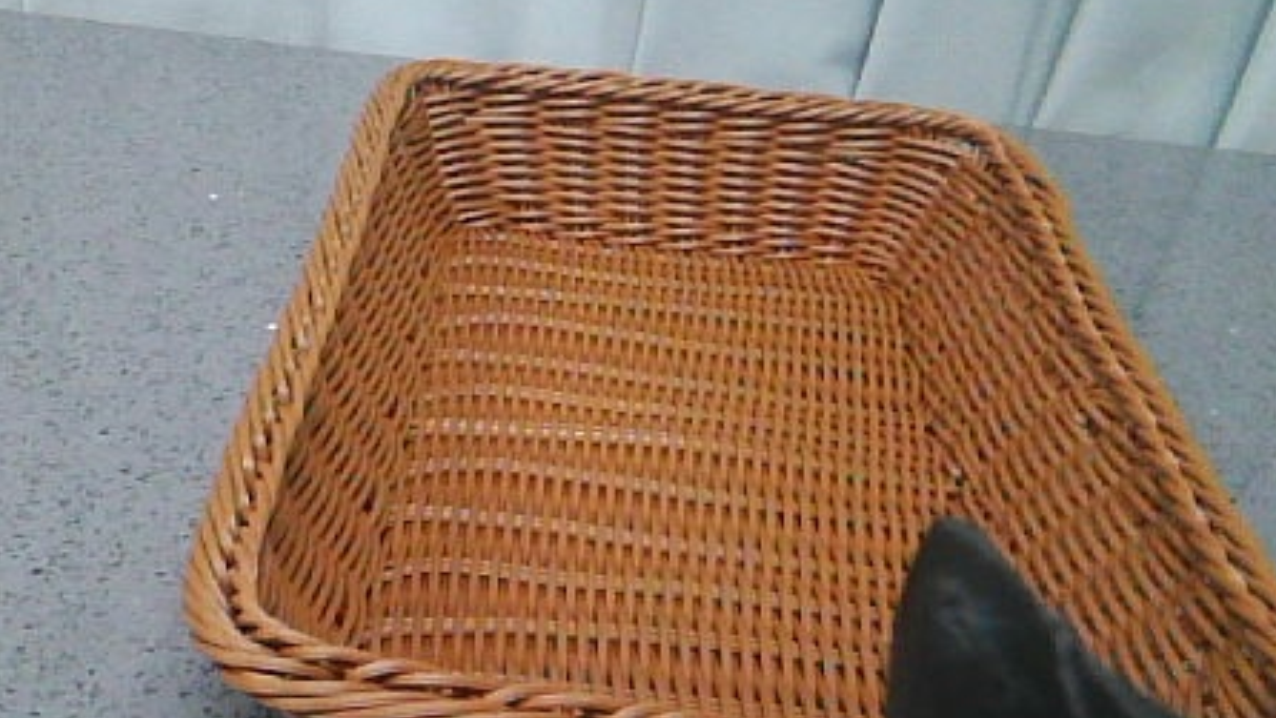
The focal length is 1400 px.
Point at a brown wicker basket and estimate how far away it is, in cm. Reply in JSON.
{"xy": [739, 456], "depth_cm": 43.7}
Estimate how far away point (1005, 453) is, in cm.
41.7
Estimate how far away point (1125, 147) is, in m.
0.71
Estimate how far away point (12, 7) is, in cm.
72.8
